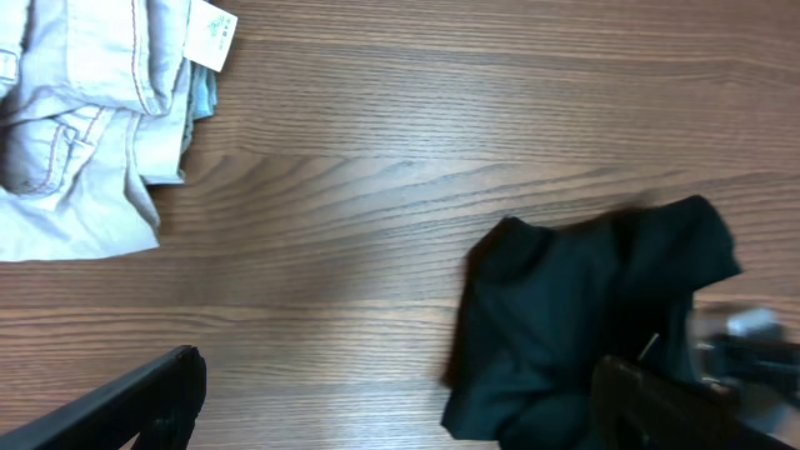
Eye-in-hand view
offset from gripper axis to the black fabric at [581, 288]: 6.0 inches to the right and 5.0 inches down.
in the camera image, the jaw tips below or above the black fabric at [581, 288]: Below.
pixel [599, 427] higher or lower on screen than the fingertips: Lower.
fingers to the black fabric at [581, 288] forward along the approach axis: 8.5 inches.
